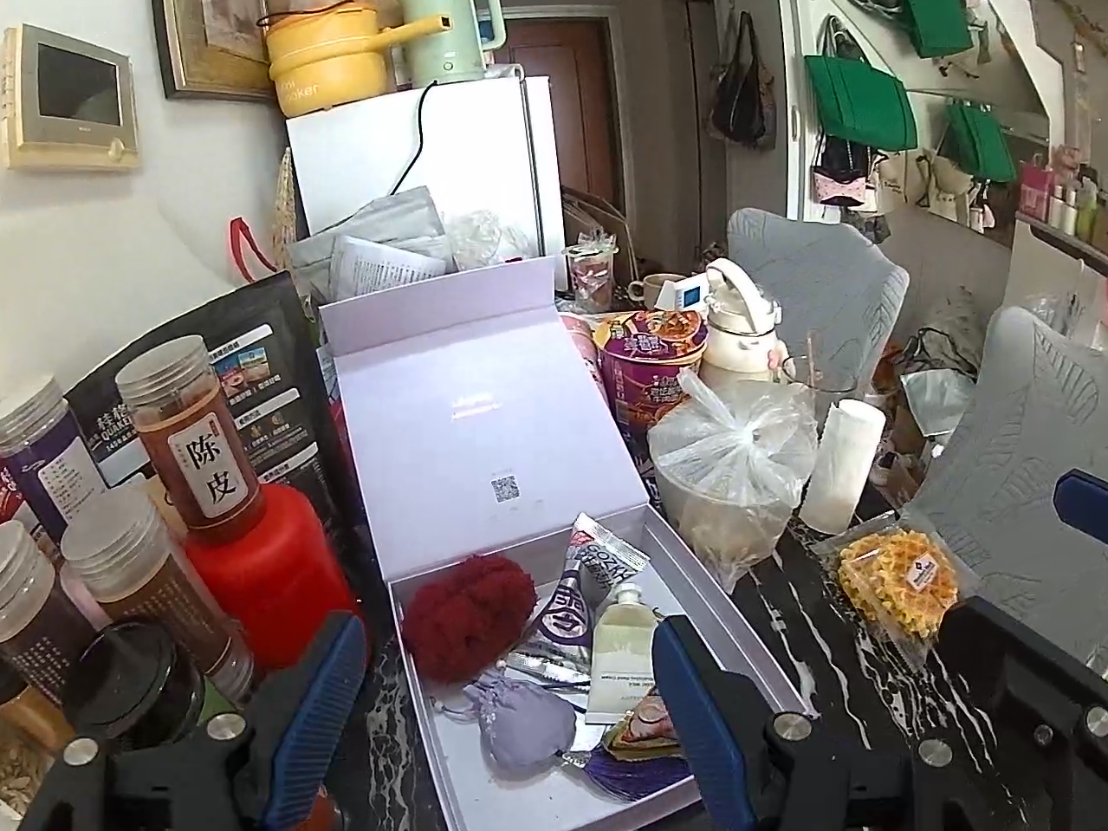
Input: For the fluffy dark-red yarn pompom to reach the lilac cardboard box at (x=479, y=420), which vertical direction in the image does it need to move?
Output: Up.
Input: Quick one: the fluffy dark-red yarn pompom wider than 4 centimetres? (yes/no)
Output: Yes.
